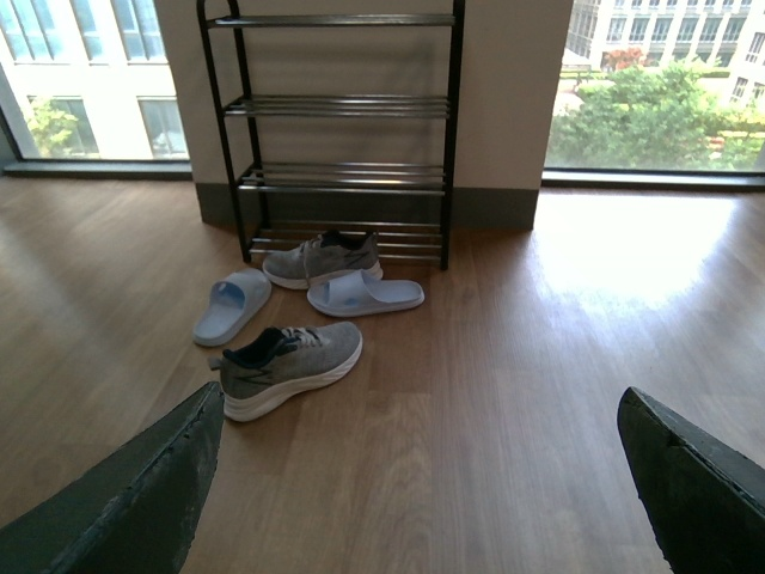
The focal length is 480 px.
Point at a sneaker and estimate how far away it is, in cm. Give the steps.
Position in the image: (288, 361)
Endpoints: (271, 328), (301, 392)
Size in the image = sqrt((301 - 271)**2 + (392 - 328)**2) = 71 px
Real size ~ 11.5 cm
Depth = focal length * real size / size in the image = 480 * 11.5 / 71 = 77.7 cm
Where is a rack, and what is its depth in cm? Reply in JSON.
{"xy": [280, 233], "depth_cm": 136.6}
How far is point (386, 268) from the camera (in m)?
1.17
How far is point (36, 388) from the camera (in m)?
0.83
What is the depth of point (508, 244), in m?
1.27
